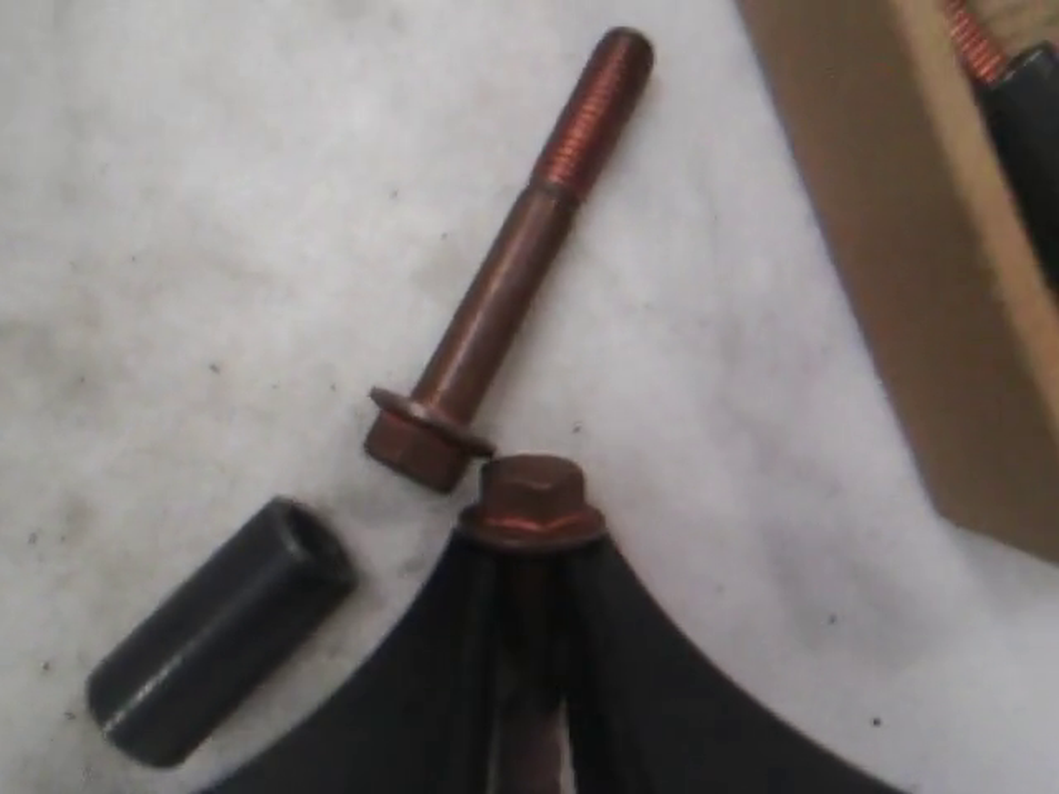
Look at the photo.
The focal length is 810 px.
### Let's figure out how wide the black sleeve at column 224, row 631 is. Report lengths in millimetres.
18

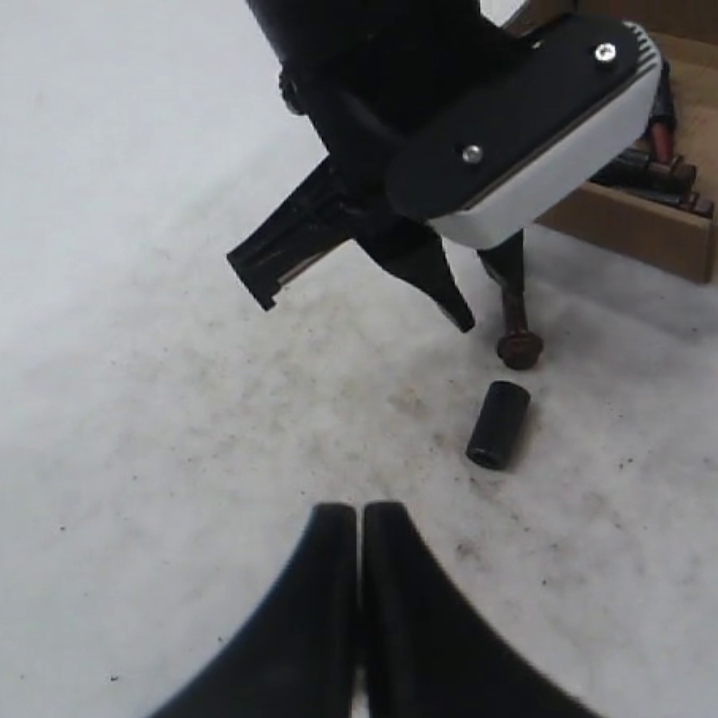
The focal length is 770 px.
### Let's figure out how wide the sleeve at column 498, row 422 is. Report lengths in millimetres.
19

